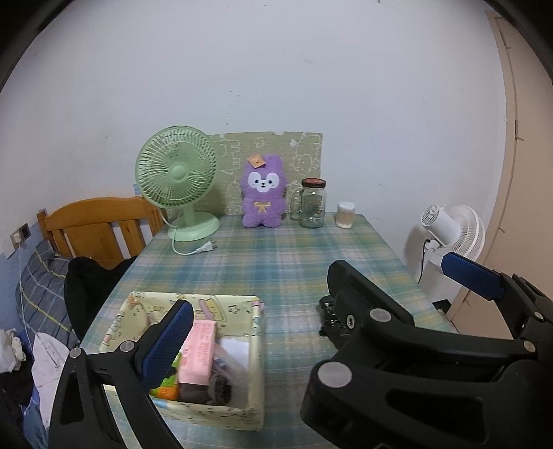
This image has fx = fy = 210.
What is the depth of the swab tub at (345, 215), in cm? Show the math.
Real size ≈ 8.2 cm
Edge pixels: (343, 228), (346, 202)
Size in the image = √((346 - 343)² + (228 - 202)²) = 26 px
Depth = focal length × real size / size in the image = 210 × 8.2 / 26 = 66.2 cm
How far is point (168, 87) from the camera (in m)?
0.49
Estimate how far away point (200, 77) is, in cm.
48.9
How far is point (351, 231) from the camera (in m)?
0.63
